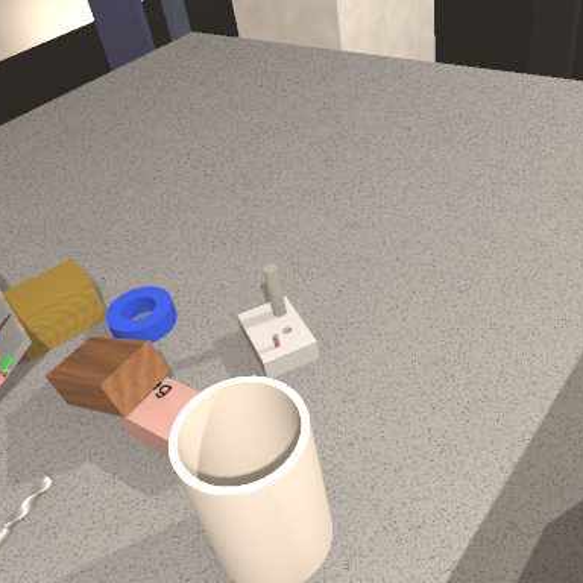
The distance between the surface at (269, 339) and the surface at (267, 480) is 0.210 meters.
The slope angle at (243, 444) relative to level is 90°.
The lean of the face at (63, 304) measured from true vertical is 0°.
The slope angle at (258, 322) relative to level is 0°.
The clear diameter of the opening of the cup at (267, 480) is 0.068 meters.
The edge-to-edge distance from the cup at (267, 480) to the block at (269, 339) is 0.093 meters.
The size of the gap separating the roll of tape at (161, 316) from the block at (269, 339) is 0.067 meters.
